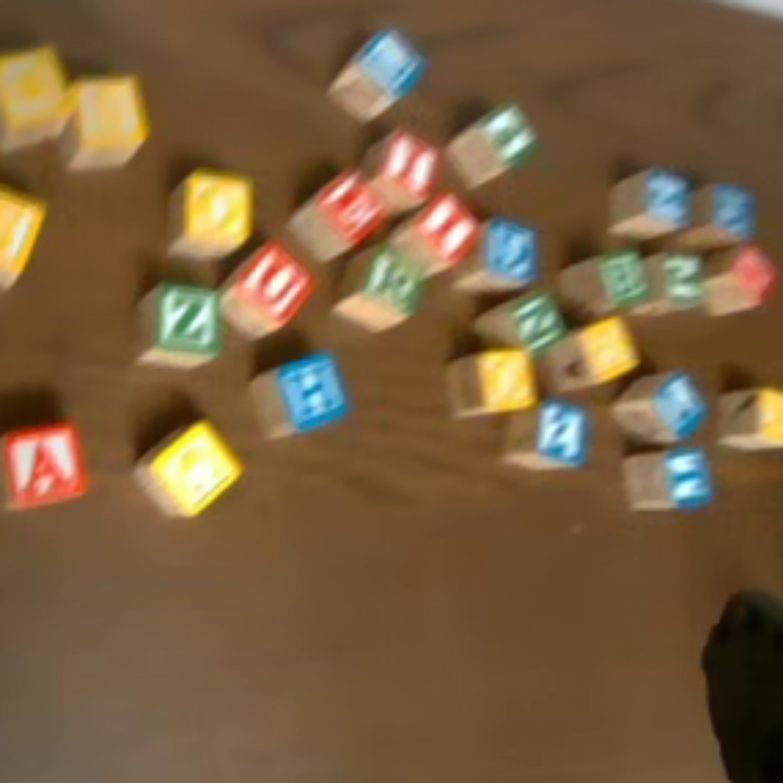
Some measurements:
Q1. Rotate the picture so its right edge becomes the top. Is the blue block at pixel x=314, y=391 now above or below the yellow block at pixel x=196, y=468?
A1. Above

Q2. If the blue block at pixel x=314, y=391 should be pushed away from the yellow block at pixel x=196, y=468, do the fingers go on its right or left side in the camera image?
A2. Left

